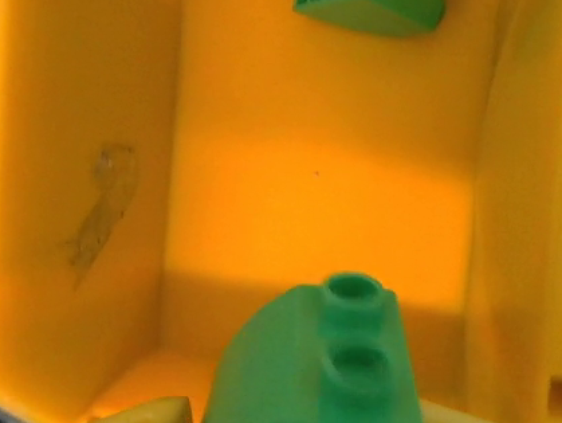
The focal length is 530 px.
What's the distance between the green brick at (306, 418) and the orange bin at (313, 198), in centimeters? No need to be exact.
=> Straight-line distance, the green brick at (306, 418) to the orange bin at (313, 198): 11 cm.
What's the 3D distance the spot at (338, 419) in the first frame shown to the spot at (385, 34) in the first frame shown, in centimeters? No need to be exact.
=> The distance separating the spot at (338, 419) in the first frame shown and the spot at (385, 34) in the first frame shown is roughly 12 cm.
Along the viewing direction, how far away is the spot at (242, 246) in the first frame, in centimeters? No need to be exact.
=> In camera coordinates, the spot at (242, 246) in the first frame has a depth of 17 cm.
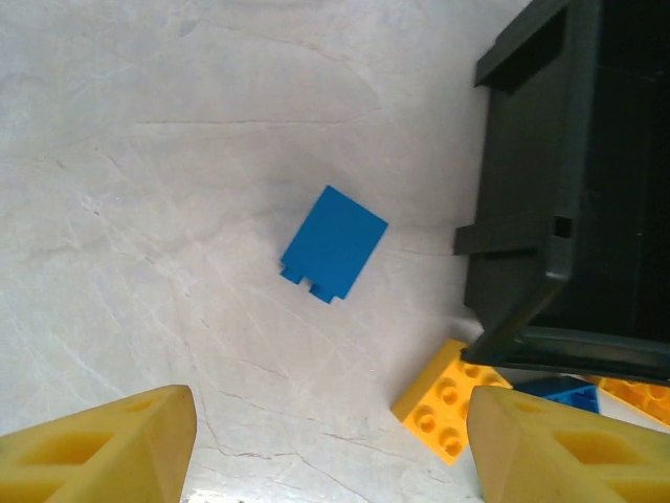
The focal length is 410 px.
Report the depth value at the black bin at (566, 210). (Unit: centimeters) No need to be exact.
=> Judging by eye, the black bin at (566, 210) is 14 cm from the camera.
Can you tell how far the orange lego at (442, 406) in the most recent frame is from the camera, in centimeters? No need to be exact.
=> The orange lego at (442, 406) in the most recent frame is at a depth of 19 cm.
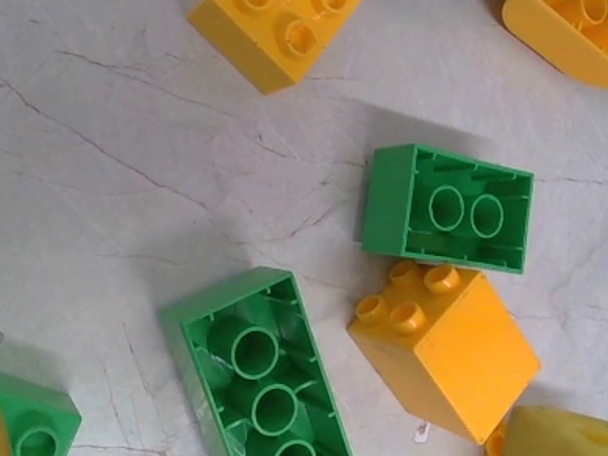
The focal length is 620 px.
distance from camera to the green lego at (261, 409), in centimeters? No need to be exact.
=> The green lego at (261, 409) lies at roughly 16 cm from the camera.
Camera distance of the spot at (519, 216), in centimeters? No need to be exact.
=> The distance between the lens and the spot at (519, 216) is 20 cm.
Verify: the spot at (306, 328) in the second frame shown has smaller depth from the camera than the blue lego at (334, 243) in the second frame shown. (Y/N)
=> N
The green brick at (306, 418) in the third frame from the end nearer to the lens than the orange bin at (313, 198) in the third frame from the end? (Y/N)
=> Y
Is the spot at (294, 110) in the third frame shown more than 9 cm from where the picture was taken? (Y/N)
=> Y
